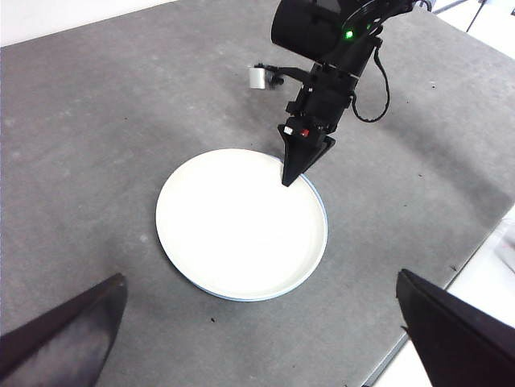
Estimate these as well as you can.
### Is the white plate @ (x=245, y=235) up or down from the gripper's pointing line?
down

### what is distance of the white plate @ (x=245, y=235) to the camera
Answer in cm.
about 46.3 centimetres

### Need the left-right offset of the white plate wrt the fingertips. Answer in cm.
left: 2.4 centimetres

